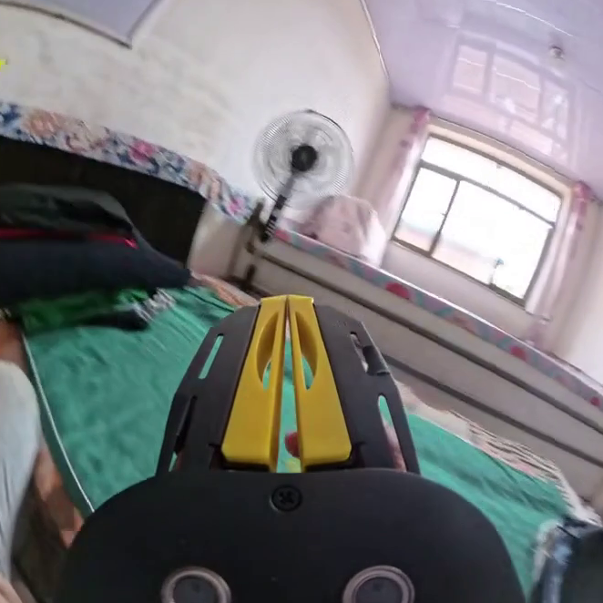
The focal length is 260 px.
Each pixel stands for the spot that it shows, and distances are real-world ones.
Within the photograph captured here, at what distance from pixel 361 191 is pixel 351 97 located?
133.8 cm

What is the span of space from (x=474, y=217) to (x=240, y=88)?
10.803 ft

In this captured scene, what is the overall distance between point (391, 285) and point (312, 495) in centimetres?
168.7

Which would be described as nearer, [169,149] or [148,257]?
[148,257]

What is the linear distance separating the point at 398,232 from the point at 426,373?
7.912 feet

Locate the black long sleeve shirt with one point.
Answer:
(42,205)

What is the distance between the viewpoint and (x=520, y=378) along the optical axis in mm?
1262

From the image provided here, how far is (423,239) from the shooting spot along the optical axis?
332.4 cm

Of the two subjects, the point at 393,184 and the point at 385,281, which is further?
the point at 393,184

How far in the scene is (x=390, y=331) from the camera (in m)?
1.668

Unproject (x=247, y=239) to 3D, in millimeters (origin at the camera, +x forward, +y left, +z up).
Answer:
(2047, 445, 514)

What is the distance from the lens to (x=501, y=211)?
9.320 ft

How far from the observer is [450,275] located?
3113mm

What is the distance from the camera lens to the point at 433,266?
10.485ft

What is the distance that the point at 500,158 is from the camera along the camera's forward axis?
2.732 m

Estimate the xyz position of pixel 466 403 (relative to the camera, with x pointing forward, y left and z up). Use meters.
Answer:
(1.448, -1.122, -0.680)

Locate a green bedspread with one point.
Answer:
(110, 398)

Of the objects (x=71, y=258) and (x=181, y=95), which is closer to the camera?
(x=71, y=258)

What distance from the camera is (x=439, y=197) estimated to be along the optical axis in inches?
125.65
